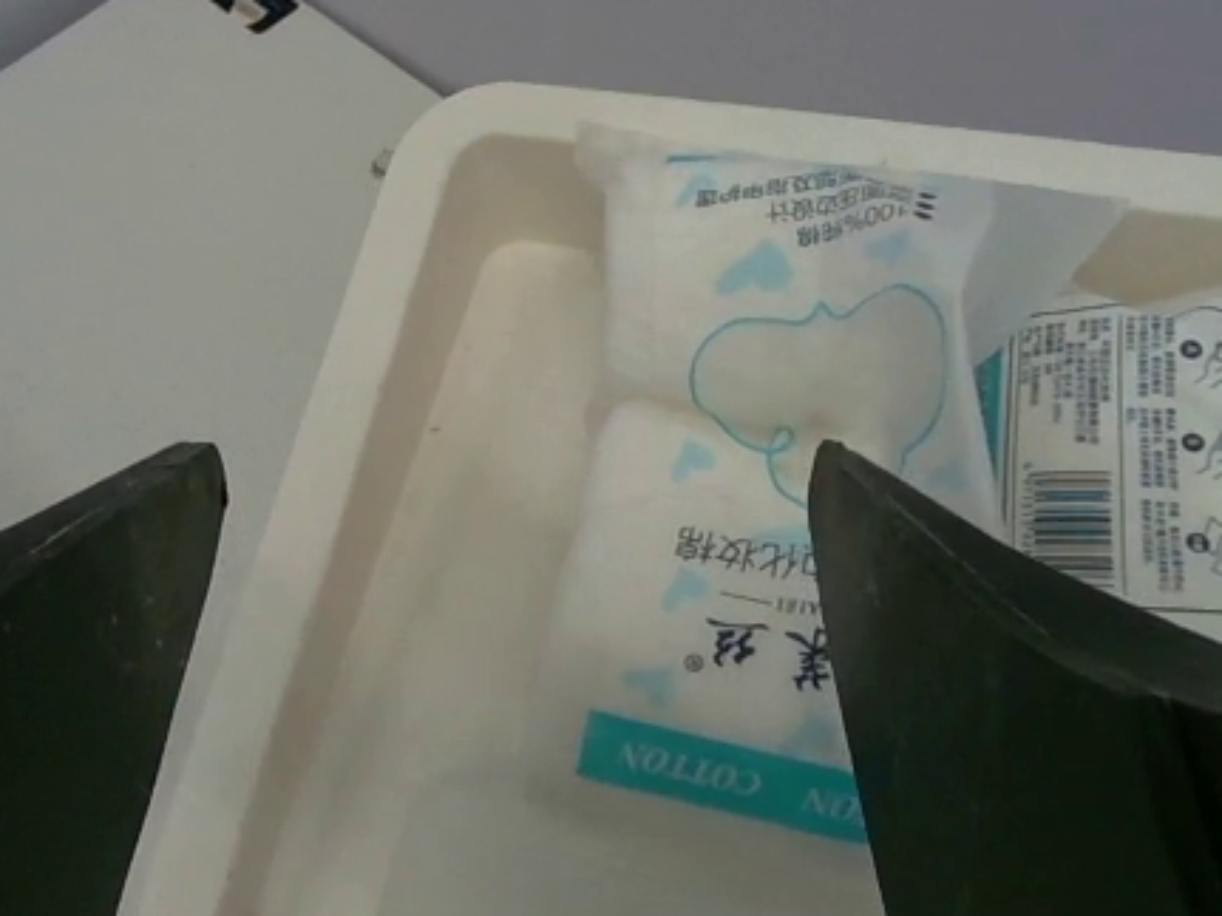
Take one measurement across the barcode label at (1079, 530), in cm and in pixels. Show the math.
Real size: about 1.4 cm
Edges: (1022, 530), (1112, 530)
Size in the image = 1112 - 1022 = 90 px
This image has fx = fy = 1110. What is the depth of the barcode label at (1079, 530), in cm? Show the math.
Distance = focal length * real size / size in the image = 1110 * 1.4 / 90 = 17.3 cm
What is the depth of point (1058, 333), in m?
0.20
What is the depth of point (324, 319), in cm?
56.8
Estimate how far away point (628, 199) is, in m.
0.23
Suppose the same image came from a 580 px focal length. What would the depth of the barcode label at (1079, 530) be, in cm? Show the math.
Distance = focal length * real size / size in the image = 580 * 1.4 / 90 = 9.0 cm
